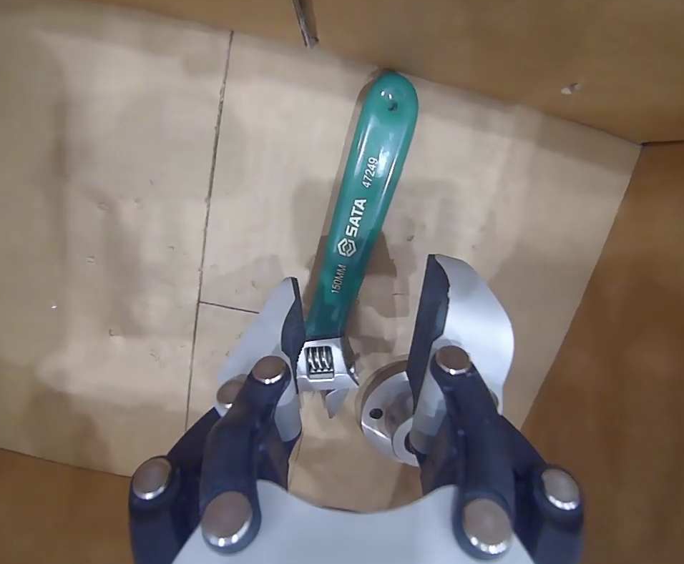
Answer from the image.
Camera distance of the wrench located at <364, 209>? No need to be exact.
13 centimetres
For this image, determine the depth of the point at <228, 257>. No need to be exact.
15 centimetres
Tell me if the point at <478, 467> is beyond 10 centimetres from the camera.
No
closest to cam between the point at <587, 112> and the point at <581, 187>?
The point at <587, 112>
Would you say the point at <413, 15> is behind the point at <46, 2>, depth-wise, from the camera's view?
No
